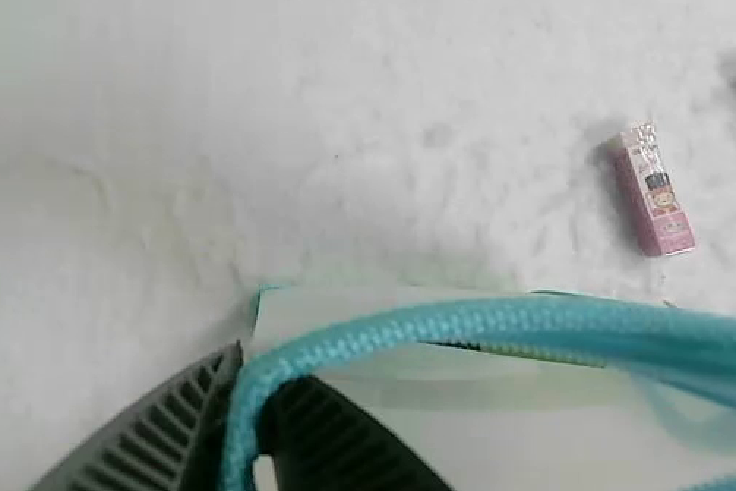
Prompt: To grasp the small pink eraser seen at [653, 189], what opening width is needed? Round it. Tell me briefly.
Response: roughly 2 centimeters

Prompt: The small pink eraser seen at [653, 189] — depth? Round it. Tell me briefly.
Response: 30 centimeters, roughly.

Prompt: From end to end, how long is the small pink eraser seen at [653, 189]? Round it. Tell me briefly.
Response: That's around 6 centimeters.

